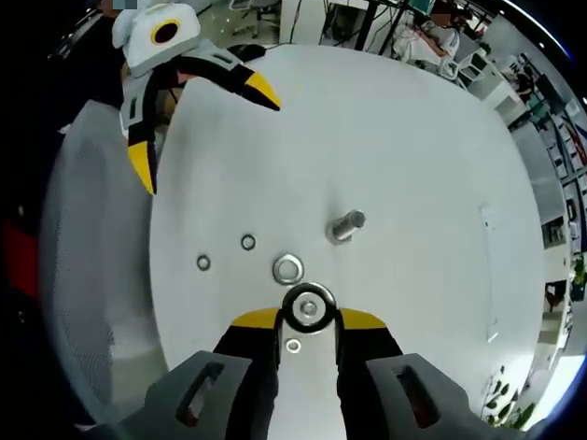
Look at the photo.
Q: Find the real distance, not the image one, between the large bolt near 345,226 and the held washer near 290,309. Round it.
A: 9 centimeters
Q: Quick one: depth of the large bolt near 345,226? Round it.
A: 18 centimeters
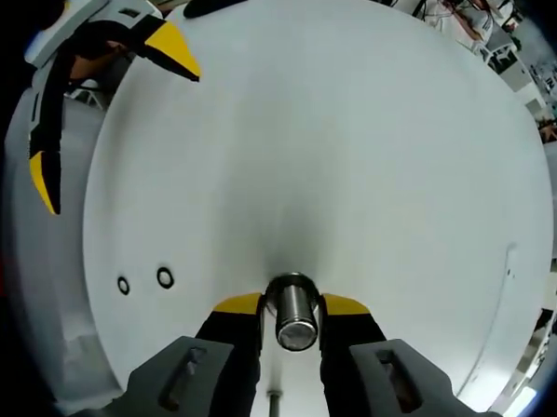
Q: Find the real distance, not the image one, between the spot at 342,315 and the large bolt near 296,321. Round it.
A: 2 centimeters
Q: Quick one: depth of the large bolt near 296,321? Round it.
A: 7 centimeters
